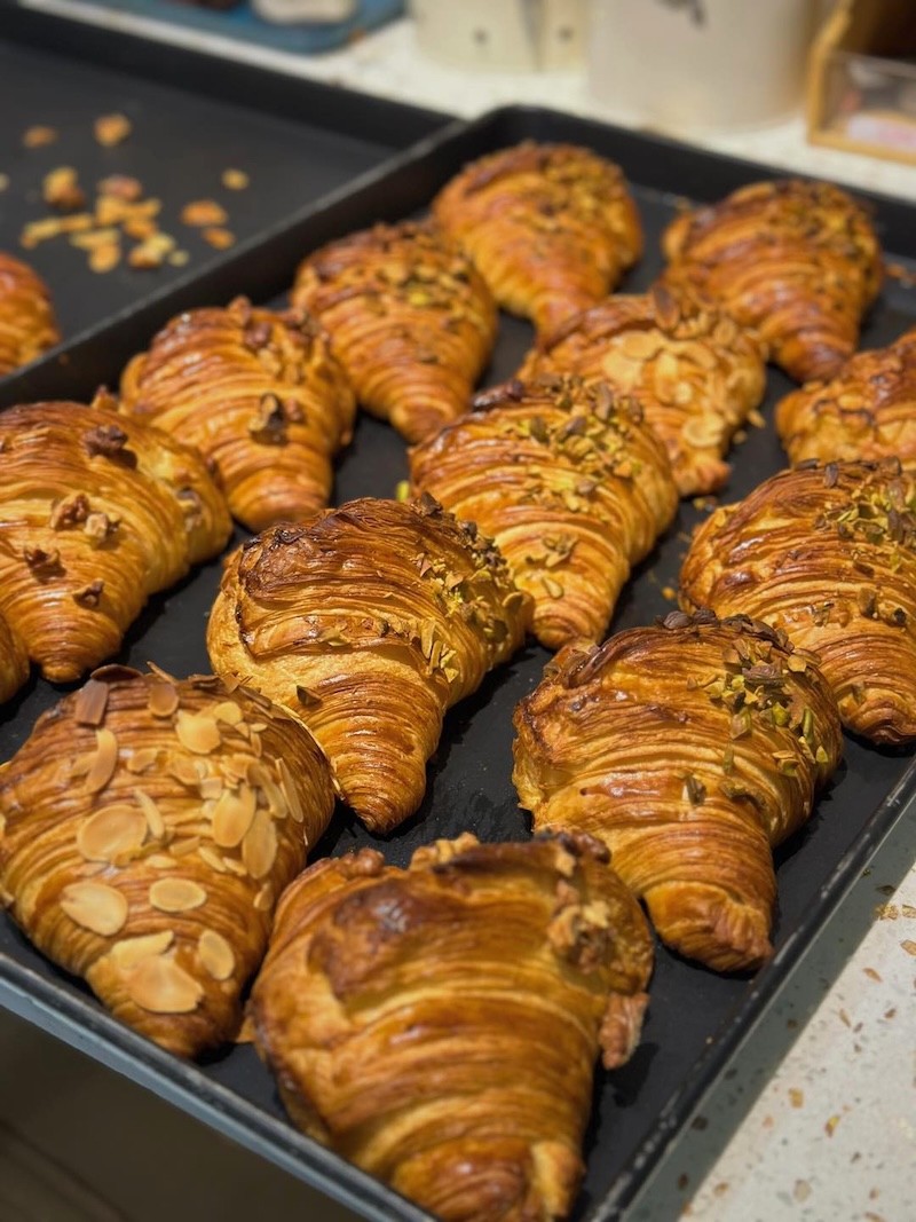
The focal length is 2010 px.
Does the golden brown croissant near (682, 770) fit in 21 cm of space side to side? Yes or no?
Answer: yes
What depth does the camera see the sliced almond topping near (163, 986) at (cm)? Number only.
Answer: 58.4
Can you tell how far the golden brown croissant near (682, 770) is from the camera (cm)? Number only.
Answer: 62.3
